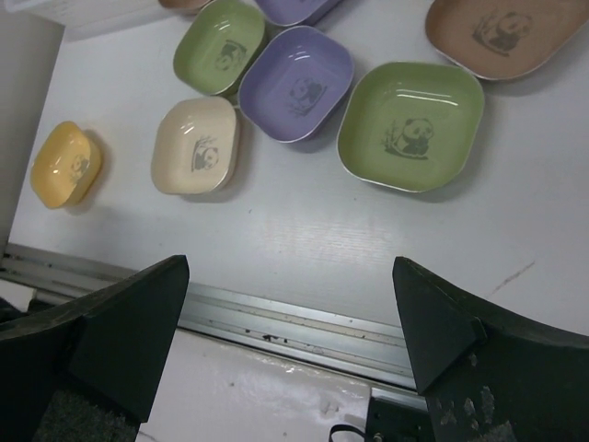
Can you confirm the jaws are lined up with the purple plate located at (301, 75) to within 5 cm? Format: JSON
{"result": false}
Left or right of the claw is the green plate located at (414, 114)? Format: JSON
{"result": "right"}
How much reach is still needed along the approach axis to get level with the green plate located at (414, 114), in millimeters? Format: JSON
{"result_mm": 281}
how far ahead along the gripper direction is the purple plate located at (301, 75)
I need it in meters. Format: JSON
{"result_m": 0.384}
